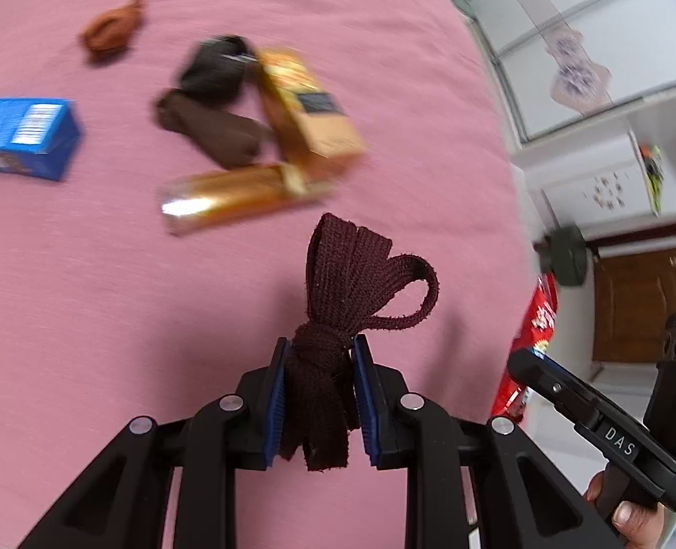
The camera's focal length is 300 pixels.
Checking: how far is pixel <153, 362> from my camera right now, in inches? 7 inches
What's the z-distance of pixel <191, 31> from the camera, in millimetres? 198 millimetres
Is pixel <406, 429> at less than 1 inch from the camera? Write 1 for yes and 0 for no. 0
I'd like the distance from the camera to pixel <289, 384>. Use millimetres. 101 millimetres
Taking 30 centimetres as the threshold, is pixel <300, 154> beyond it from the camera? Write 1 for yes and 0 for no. 0
